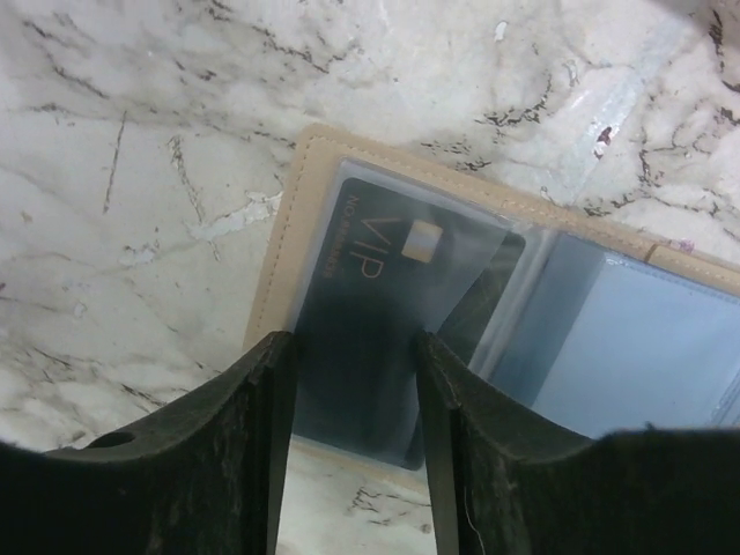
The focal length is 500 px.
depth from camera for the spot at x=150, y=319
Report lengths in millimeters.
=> I'd estimate 164 mm.
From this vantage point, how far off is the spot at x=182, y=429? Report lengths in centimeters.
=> It's roughly 7.7 cm from the lens.
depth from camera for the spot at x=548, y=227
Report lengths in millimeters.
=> Somewhere near 141 mm.
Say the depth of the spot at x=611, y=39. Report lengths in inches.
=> It's 5.0 in away.
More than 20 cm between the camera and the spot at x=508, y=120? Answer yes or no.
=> no
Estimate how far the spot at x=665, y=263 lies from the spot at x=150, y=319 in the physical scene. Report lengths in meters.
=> Approximately 0.158 m.
